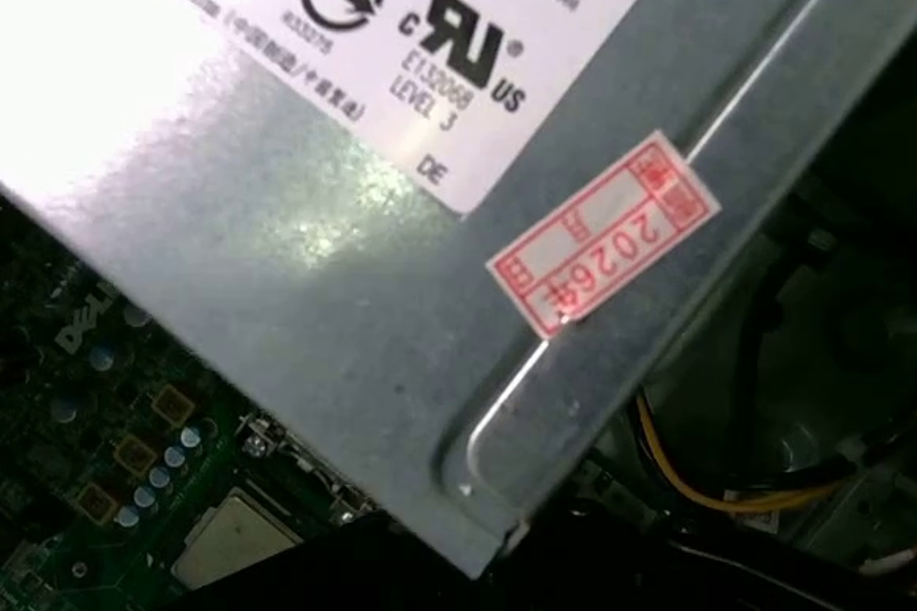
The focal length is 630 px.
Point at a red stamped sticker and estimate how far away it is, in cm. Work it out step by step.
Location: (647, 202)
Edges: (517, 304), (690, 169)
Size in the image = √((690 - 517)² + (304 - 169)²) = 219 px
Real size ≈ 1.5 cm
Depth = focal length × real size / size in the image = 630 × 1.5 / 219 = 4.3 cm
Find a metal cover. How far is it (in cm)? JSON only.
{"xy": [289, 256], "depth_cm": 4.3}
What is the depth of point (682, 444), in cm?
19.3
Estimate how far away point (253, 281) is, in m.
0.043
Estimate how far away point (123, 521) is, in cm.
18.0
